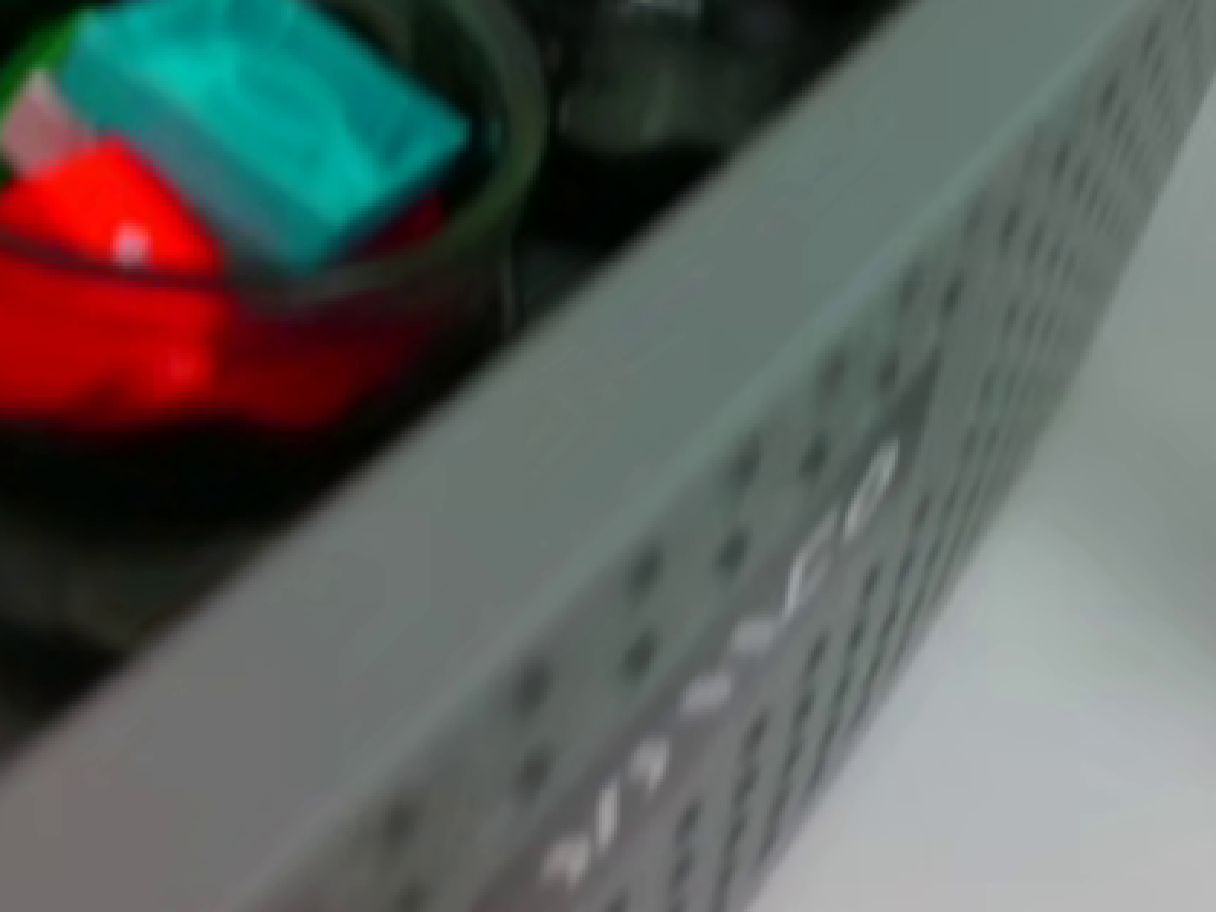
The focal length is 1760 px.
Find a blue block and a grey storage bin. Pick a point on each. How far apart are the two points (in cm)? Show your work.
Blue block: at (273, 120), depth ≈ 19.1 cm
Grey storage bin: at (441, 800), depth ≈ 9.3 cm
Difference across the image ≈ 6.5 cm
Depth difference = 19.1 - 9.3 = 9.8 cm
Straight-line distance = sqrt(difference across the image^2 + depth difference^2) = sqrt(6.5^2 + 9.8^2) = 11.8 cm
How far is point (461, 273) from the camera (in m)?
0.174
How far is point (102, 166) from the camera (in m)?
0.178
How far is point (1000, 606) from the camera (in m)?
0.259
